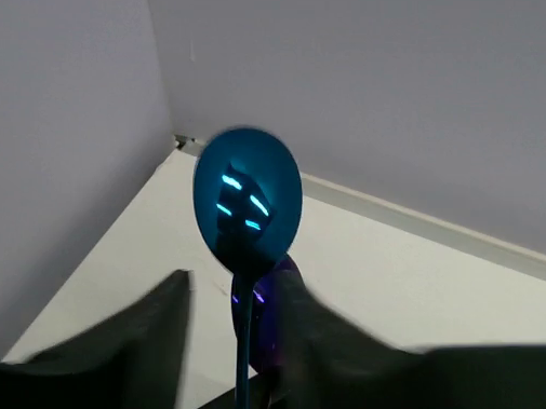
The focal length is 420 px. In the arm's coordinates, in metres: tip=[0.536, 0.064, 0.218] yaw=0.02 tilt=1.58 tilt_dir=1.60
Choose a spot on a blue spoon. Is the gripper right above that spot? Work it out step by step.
Blue spoon: at (248, 199)
Going straight down, the gripper lands at: (231, 277)
Error right in the image ≈ 0.006 m
Error up in the image ≈ 0.008 m
Image right, in the arm's axes = (cos(yaw), sin(yaw)) = (cos(0.02), sin(0.02)) = (1.000, 0.020)
Image up, in the arm's axes = (-sin(yaw), cos(yaw)) = (-0.020, 1.000)
Move = error right * image right + error up * image up = 0.006 * (1.000, 0.020) + 0.008 * (-0.020, 1.000) = (0.006, 0.008) m
New position = tip + move = (0.536, 0.064) + (0.006, 0.008) = (0.542, 0.072) m
Length of the move = sqrt(0.006^2 + 0.008^2) = 0.010 m
Lined up (within 0.02 m)? 0.010 < 0.02, so yes
